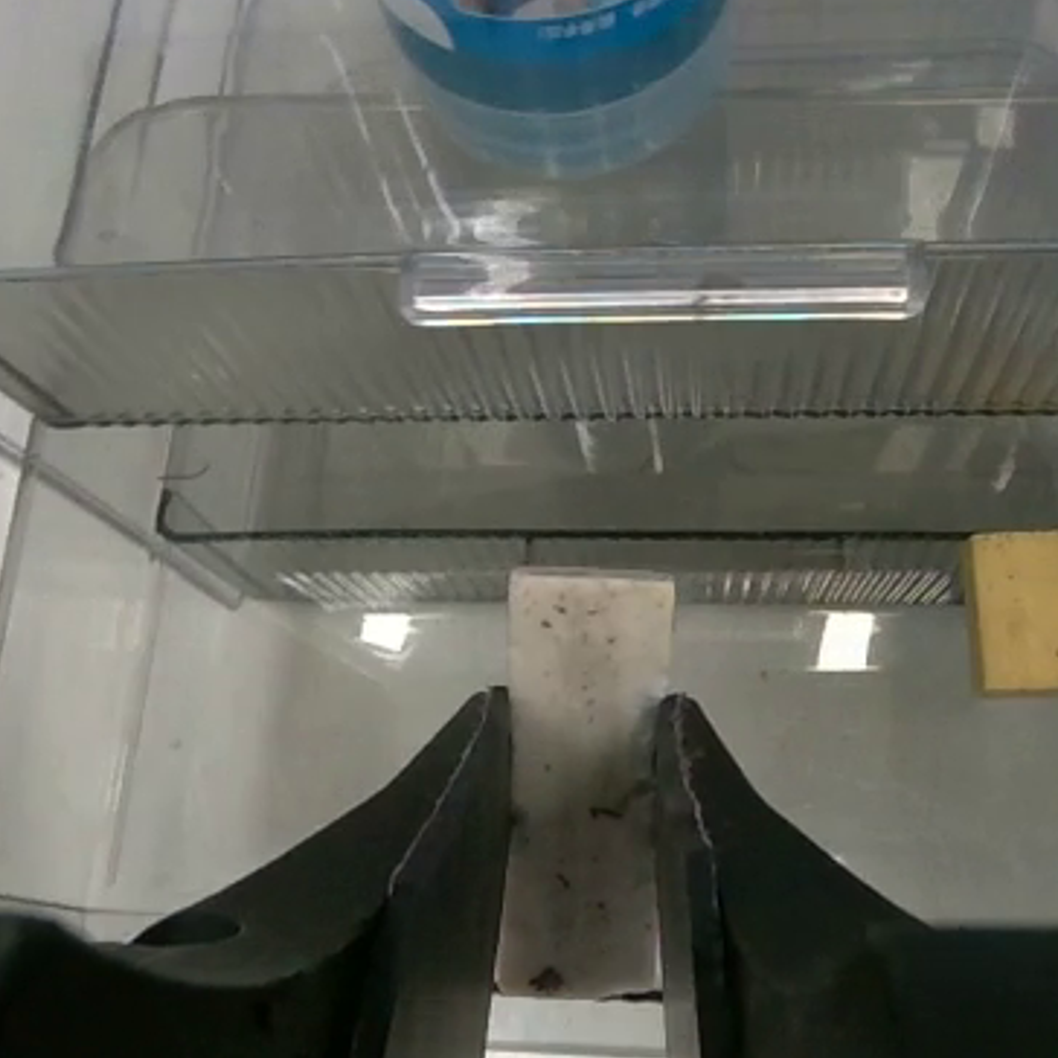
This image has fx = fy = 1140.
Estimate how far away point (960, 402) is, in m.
0.19
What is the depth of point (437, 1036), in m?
0.10
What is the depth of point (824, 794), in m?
0.29
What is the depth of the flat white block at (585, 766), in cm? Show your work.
True size ~ 5.1 cm
Endpoints: (577, 998), (593, 574)
Apparent size = sqrt((593 - 577)**2 + (998 - 574)**2) = 424 px
Distance from the camera = focal length * true size / apparent size = 1140 * 5.1 / 424 = 13.7 cm
